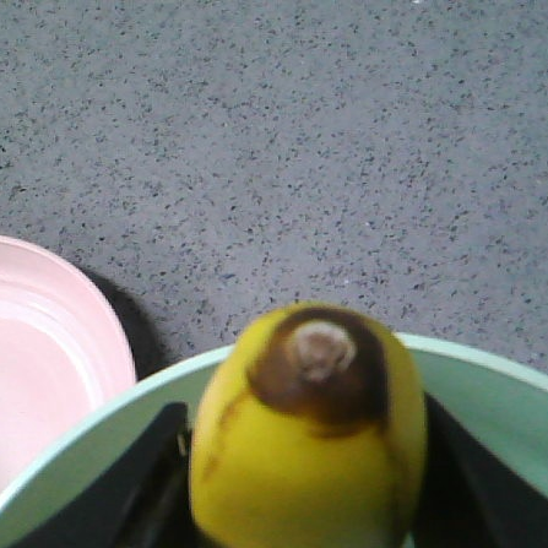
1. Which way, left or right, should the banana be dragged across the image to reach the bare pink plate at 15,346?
Left
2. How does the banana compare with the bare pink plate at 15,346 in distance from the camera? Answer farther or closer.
Closer
